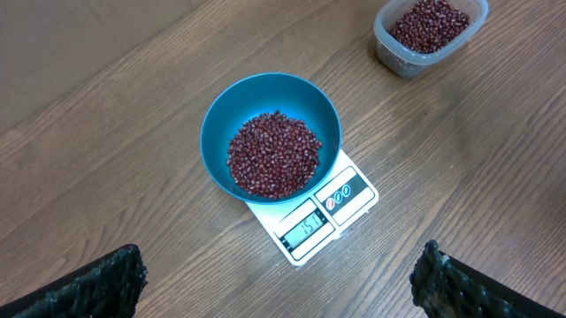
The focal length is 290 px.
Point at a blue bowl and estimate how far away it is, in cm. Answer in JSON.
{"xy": [268, 92], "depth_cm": 39.0}
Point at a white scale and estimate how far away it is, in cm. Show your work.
Position in the image: (305, 222)
Opposite edges: (271, 236), (359, 170)
Size in pixels = √((359 - 271)² + (236 - 170)²) = 110 px
True size ≈ 15.2 cm
Distance = focal length × true size / size in pixels = 290 × 15.2 / 110 = 40.1 cm
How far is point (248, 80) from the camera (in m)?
0.364
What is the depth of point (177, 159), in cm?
44.7
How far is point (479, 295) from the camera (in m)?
0.067
